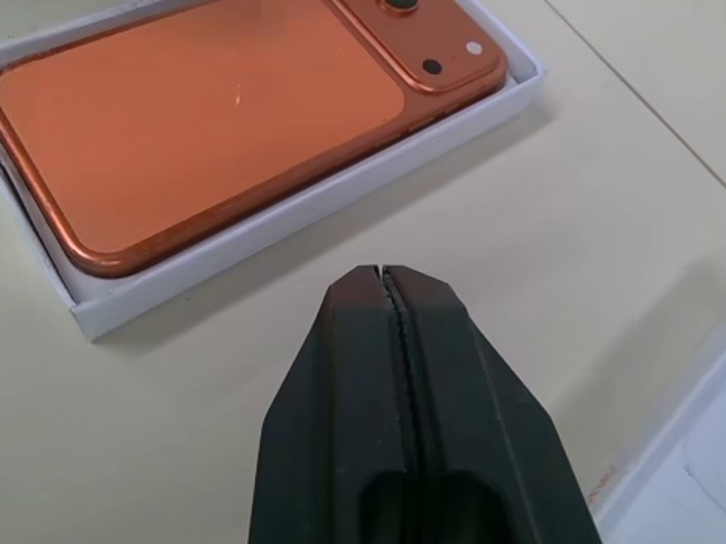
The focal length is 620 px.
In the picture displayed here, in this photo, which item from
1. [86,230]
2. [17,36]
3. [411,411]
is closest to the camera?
[411,411]

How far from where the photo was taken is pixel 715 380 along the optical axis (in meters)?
0.205

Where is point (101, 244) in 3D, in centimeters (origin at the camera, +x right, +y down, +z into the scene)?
(-6.9, -0.7, 15.7)

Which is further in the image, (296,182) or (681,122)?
(681,122)

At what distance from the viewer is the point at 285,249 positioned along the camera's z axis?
193mm

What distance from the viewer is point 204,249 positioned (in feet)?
0.550

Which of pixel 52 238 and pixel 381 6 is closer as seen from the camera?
pixel 52 238

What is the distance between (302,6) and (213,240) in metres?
0.099

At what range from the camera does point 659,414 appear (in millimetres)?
195

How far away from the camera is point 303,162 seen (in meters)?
0.183

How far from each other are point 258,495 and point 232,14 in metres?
0.185

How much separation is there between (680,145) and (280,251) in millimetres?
173

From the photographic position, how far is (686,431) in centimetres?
19.4

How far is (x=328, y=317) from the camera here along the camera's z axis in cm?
7.7

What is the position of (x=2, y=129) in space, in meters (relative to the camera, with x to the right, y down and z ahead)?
(-0.102, -0.040, 0.166)

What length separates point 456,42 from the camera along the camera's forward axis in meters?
0.221

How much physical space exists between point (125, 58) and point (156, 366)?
97 mm

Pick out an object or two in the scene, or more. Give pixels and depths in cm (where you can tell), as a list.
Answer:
- copper-coloured phone [219, 106]
- shallow white cardboard box [291, 218]: 18.6 cm
